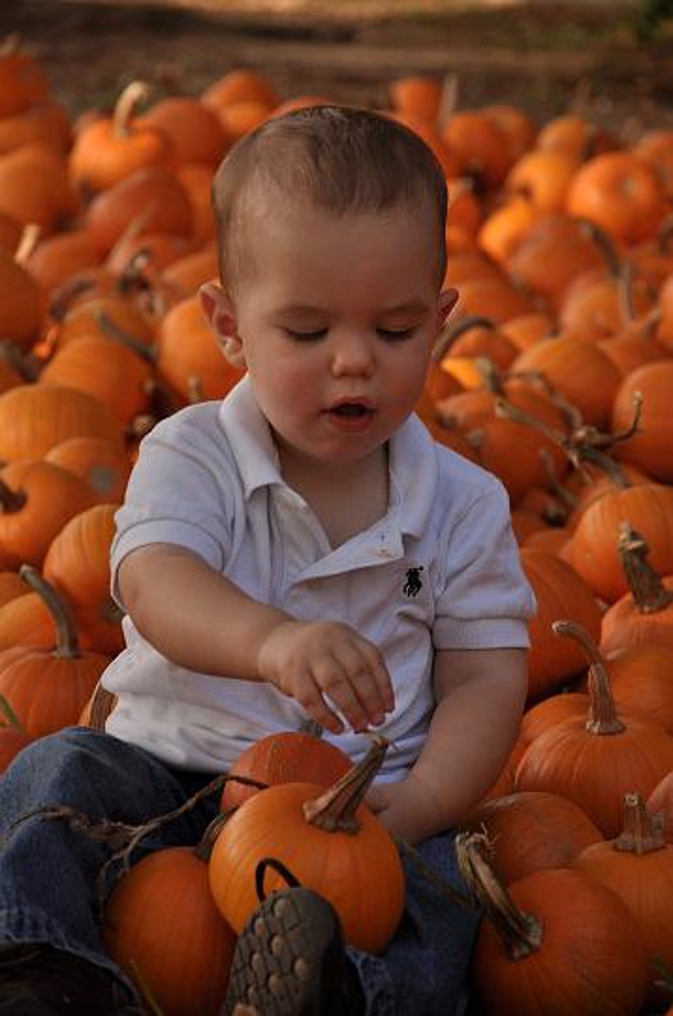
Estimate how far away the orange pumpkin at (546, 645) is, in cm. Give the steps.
Edges: (532, 548), (540, 697)
True size ≈ 26.9 cm
Size in the image = √((540 − 532)² + (697 − 548)²) = 149 px
Focal length ≈ 1870 px
Depth = focal length × true size ÷ size in the image = 1870 × 26.9 ÷ 149 = 337.6 cm
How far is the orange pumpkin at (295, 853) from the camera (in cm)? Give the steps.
Edges: (374, 737), (374, 953)
True size ≈ 24.1 cm
Size in the image = 953 − 737 = 216 px
Depth = focal length × true size ÷ size in the image = 1870 × 24.1 ÷ 216 = 208.6 cm
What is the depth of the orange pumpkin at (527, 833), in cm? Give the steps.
Edges: (494, 869), (582, 810)
True size ≈ 14.2 cm
Size in the image = √((582 − 494)² + (869 − 810)²) = 106 px
Depth = focal length × true size ÷ size in the image = 1870 × 14.2 ÷ 106 = 250.5 cm
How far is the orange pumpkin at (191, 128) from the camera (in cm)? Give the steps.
Edges: (160, 100), (216, 165)
True size ≈ 30.6 cm
Size in the image = √((216 − 160)² + (165 − 100)²) = 86 px
Depth = focal length × true size ÷ size in the image = 1870 × 30.6 ÷ 86 = 665.4 cm
